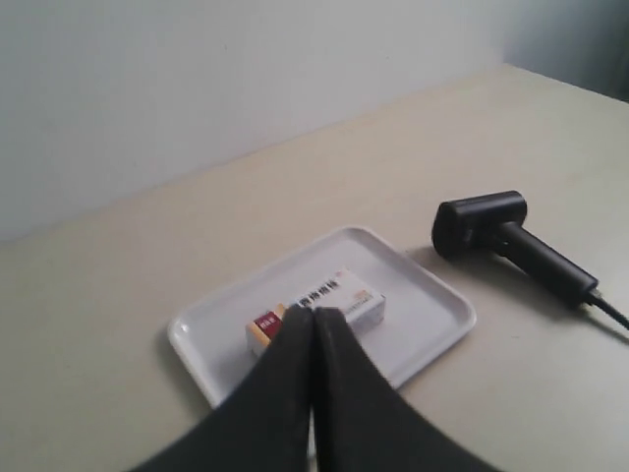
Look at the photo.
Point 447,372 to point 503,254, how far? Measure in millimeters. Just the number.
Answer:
148
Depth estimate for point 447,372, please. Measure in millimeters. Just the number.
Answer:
438
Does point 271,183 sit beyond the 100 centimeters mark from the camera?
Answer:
No.
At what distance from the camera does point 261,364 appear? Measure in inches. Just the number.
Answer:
3.4
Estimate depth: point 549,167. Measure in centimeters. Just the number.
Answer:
71.2
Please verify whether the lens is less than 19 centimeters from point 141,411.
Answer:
No.
